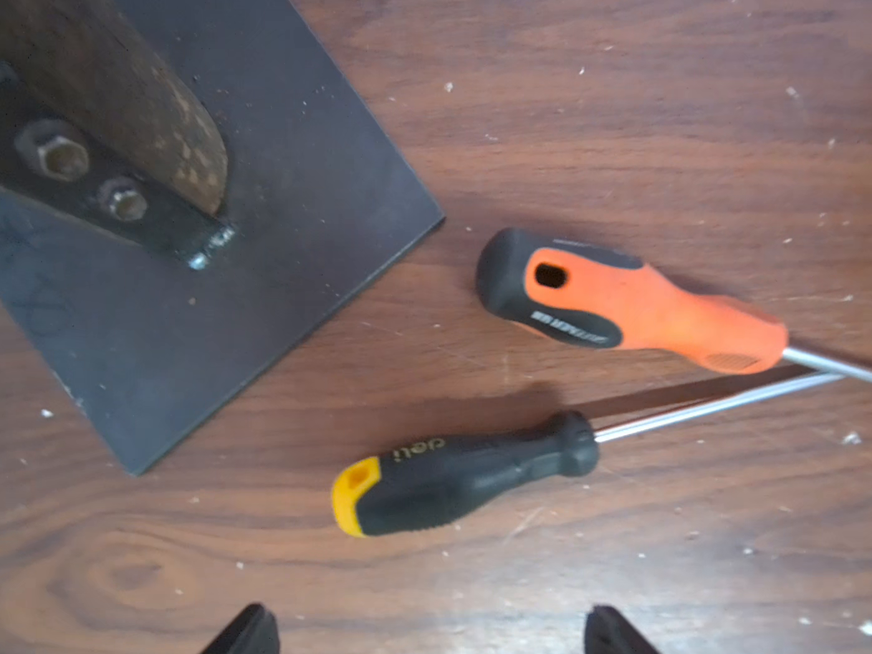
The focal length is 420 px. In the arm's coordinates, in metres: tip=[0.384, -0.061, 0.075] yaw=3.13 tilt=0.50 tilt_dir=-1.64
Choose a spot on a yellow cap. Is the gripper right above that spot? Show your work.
Yellow cap: pixel (359, 477)
Going straight down, the gripper lands at: (420, 527)
Gap right in the picture ≈ -0.019 m
Gap up in the picture ≈ 0.022 m
Picture right, in the arm's axes = (cos(yaw), sin(yaw)) = (cos(3.13), sin(3.13)) = (-1.000, 0.012)
Picture up, in the arm's axes = (-sin(yaw), cos(yaw)) = (-0.012, -1.000)
Move = gap right · picture right + gap up · picture up = -0.019 · (-1.000, 0.012) + 0.022 · (-0.012, -1.000) = (0.019, -0.022) m
Goal = tip + move = (0.384, -0.061) + (0.019, -0.022) = (0.403, -0.083) m
Distance to move = √(0.019² + (-0.022)²) = 0.029 m
Lined up (within 0.02 m)? 0.029 ≥ 0.02, so no
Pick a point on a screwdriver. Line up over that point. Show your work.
Screwdriver: pixel (580, 292)
Going straight down, the gripper lands at: (420, 527)
Gap right in the picture ≈ 0.047 m
Gap up in the picture ≈ 0.074 m
Picture right, in the arm's axes = (cos(yaw), sin(yaw)) = (cos(3.13), sin(3.13)) = (-1.000, 0.012)
Picture up, in the arm's axes = (-sin(yaw), cos(yaw)) = (-0.012, -1.000)
Move = gap right · picture right + gap up · picture up = 0.047 · (-1.000, 0.012) + 0.074 · (-0.012, -1.000) = (-0.048, -0.073) m
Goal = tip + move = (0.384, -0.061) + (-0.048, -0.073) = (0.336, -0.134) m
Distance to move = √((-0.048)² + (-0.073)²) = 0.087 m
Already lined up (within 0.02 m)? 0.087 ≥ 0.02, so no
